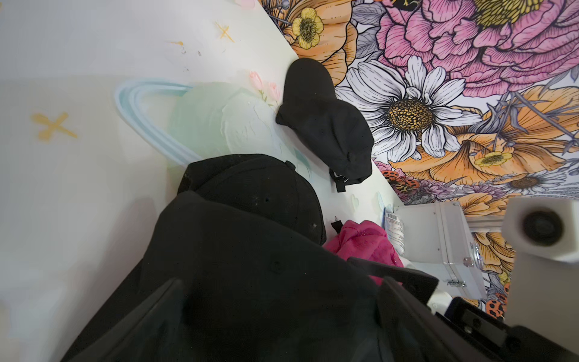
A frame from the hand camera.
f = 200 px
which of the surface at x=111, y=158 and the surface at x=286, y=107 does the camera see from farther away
Probably the surface at x=286, y=107.
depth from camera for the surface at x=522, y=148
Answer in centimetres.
47.0 centimetres from the camera.
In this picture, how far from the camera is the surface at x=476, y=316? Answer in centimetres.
14.3 centimetres.
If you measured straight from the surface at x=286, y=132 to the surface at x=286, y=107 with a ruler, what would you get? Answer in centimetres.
Straight line: 3.7 centimetres.
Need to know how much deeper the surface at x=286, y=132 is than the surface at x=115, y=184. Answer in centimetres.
By about 17.0 centimetres.
